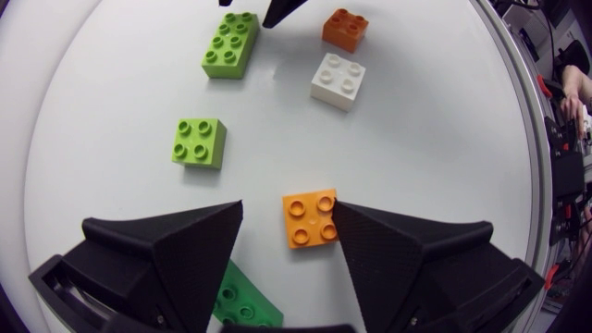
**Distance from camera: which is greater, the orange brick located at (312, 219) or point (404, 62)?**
point (404, 62)

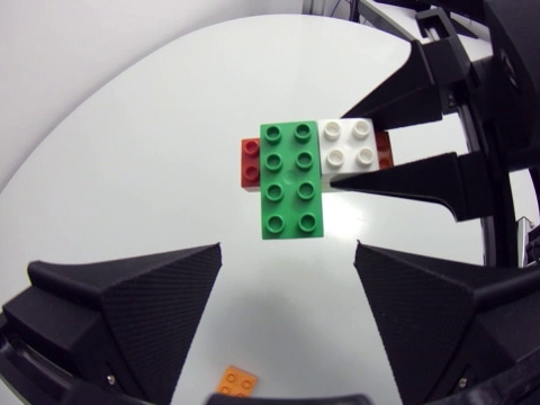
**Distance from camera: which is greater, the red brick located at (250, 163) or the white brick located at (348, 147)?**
red brick

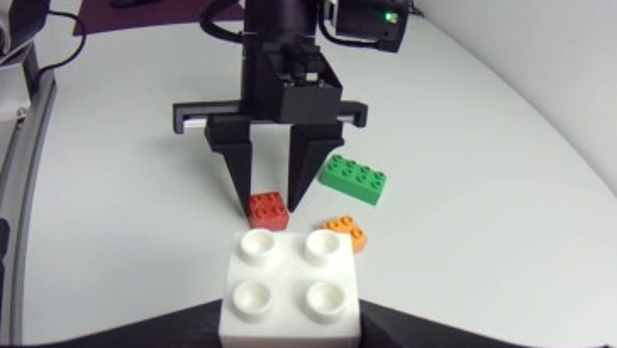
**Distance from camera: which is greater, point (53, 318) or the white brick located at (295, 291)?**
point (53, 318)

